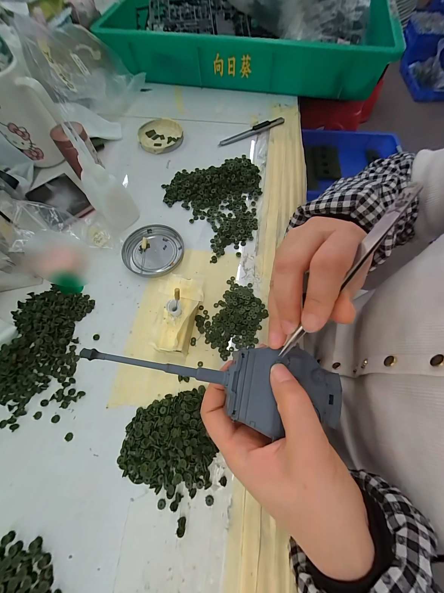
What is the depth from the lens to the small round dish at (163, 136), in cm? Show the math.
Edge pixels: (137, 136), (183, 136)
True span across the view ≈ 8.1 cm
Span in pixels = 183 - 137 = 46 px
Focal length ≈ 220 px
Distance = focal length · true span / span in pixels = 220 · 8.1 / 46 = 38.7 cm
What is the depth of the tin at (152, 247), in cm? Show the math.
Edge pixels: (121, 250), (184, 250)
True span across the view ≈ 8.5 cm
Span in pixels = 184 - 121 = 63 px
Distance = focal length · true span / span in pixels = 220 · 8.5 / 63 = 29.7 cm
